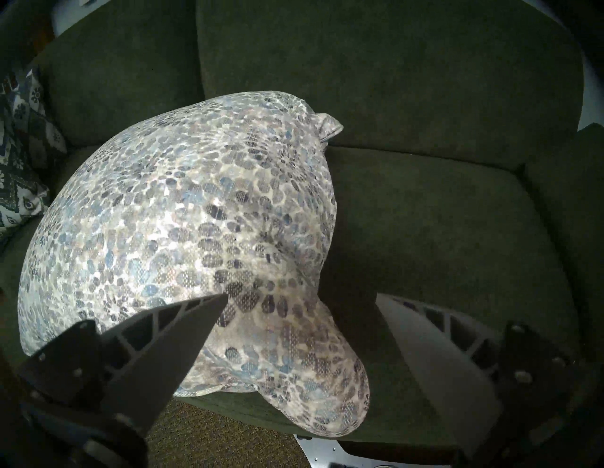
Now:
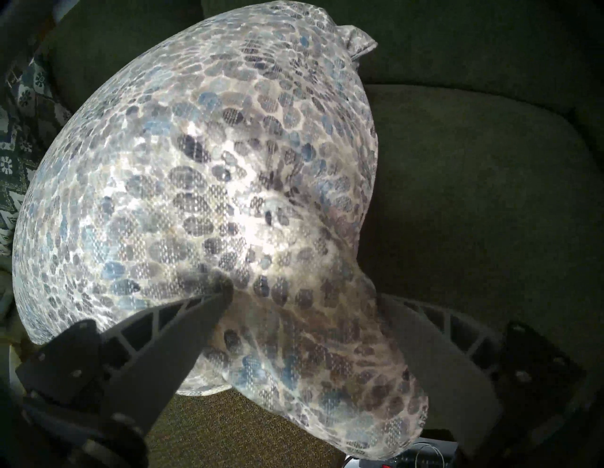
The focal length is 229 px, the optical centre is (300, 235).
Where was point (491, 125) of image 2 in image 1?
[437, 188]
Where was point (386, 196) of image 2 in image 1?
[345, 247]
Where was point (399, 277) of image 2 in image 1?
[353, 313]
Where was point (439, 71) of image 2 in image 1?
[397, 140]
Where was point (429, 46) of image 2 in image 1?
[390, 119]
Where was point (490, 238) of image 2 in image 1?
[427, 283]
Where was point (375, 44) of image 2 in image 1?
[341, 128]
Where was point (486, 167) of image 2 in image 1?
[428, 224]
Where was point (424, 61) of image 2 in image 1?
[385, 131]
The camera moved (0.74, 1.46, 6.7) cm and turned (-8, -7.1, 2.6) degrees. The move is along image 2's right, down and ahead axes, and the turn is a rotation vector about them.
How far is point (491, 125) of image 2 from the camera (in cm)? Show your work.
In image 1: (437, 188)
Lens distortion: too large to triangulate
Depth: about 33.2 cm
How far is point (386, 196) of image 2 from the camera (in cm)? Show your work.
In image 1: (345, 247)
Lens distortion: small
Corrected for the turn = (345, 247) rotated by (8, 7.1, -2.6) degrees = (375, 212)
Disparity in y = 212 - 196 = 16 px
Pixels from centre = 212 - 235 = -23 px
Depth = (focal length * move down - pixels from centre * move ahead) / disparity = (229 * 1.46 - (-23) * 6.7) / 16 = (334.34 - (-154.1)) / 16 = 488.44 / 16 = 30.5 cm
